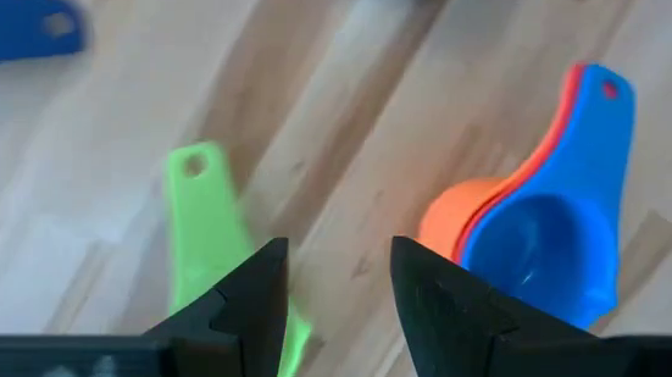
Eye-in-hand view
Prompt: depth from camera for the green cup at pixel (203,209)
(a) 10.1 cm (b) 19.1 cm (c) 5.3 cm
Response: (b)

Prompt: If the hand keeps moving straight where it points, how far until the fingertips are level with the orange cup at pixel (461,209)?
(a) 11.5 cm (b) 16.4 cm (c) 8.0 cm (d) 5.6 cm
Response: (c)

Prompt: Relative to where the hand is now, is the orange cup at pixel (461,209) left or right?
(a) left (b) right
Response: (b)

